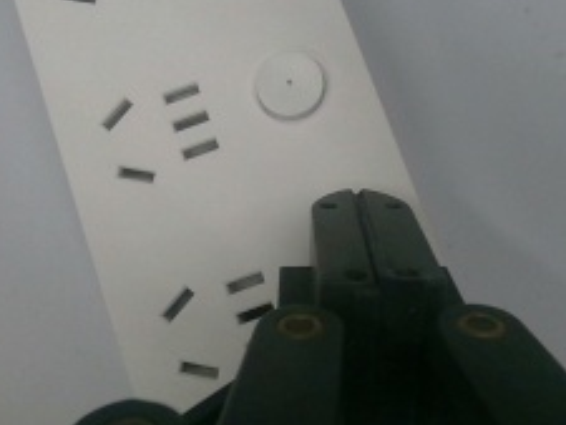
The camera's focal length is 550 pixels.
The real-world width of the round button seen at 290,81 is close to 0.5 inches.
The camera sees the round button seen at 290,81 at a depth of 4.4 inches.
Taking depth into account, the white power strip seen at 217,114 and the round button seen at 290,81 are 0.6 inches apart.
